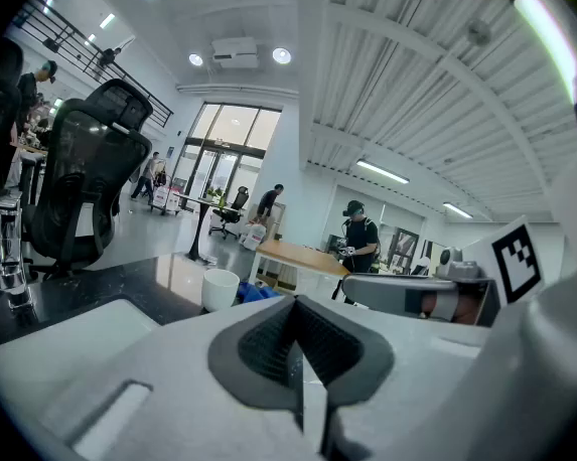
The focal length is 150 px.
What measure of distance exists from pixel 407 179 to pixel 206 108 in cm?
676.1

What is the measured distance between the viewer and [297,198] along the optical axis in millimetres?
4254

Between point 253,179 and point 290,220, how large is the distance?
1.776 meters

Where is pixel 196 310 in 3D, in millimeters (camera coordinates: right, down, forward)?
(-206, 181, 294)

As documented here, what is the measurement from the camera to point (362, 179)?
13.885 feet

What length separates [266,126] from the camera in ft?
14.269

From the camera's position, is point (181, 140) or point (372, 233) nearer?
point (372, 233)

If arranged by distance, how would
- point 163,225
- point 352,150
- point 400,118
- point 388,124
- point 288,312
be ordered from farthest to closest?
point 352,150
point 163,225
point 388,124
point 400,118
point 288,312

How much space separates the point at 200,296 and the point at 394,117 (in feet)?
9.218

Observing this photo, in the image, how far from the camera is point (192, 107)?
158.30 inches

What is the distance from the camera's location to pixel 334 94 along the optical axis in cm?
160.7

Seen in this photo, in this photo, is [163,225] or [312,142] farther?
[312,142]

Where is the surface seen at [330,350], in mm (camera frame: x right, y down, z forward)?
(22, 67, 70)

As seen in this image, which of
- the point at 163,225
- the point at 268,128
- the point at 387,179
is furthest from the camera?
the point at 268,128

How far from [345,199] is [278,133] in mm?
2856

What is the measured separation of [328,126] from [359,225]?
6.432 ft

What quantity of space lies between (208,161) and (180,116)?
2144mm

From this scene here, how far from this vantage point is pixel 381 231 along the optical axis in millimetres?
4459

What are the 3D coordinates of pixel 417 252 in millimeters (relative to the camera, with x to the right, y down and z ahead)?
(4644, 832, 4441)

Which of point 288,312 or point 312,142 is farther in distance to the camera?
point 312,142

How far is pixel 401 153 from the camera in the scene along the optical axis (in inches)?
93.07

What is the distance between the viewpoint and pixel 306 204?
14.026ft

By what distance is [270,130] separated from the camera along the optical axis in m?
4.359
